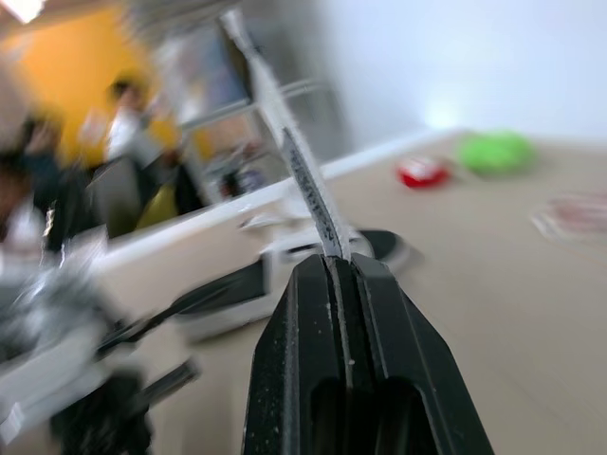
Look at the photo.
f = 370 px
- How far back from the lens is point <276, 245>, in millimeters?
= 405
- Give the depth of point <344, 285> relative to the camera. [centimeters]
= 8
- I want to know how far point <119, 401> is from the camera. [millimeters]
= 217
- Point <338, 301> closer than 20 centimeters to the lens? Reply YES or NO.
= YES
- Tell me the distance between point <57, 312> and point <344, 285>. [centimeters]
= 21
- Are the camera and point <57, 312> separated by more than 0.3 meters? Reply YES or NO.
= NO
